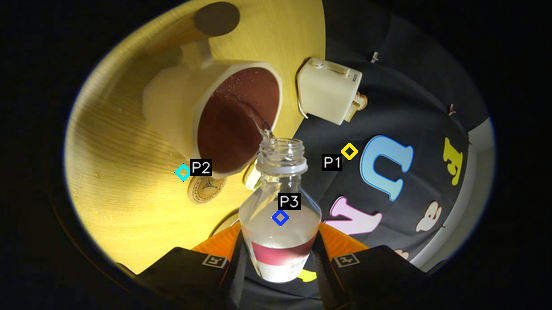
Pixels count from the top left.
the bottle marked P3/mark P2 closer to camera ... the bottle marked P3
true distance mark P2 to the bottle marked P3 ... 166 mm
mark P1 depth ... 629 mm
